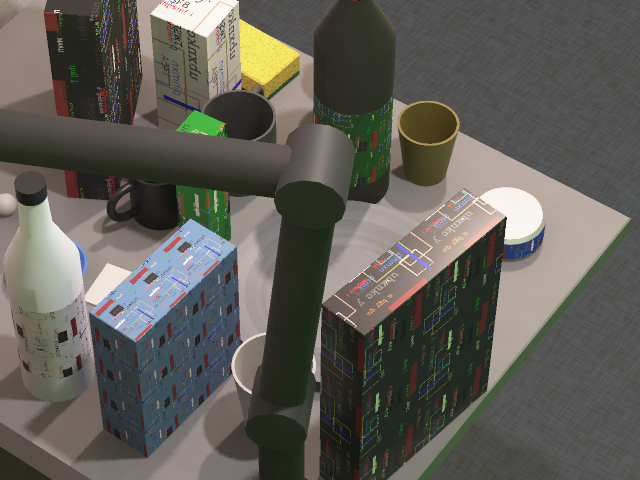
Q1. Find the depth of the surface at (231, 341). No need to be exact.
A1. approximately 2.1 m

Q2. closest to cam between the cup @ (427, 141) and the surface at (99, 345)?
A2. the surface at (99, 345)

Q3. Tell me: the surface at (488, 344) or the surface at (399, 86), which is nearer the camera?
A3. the surface at (488, 344)

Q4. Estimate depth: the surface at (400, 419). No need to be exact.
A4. approximately 2.0 m

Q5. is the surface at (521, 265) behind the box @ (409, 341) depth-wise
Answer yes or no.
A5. yes

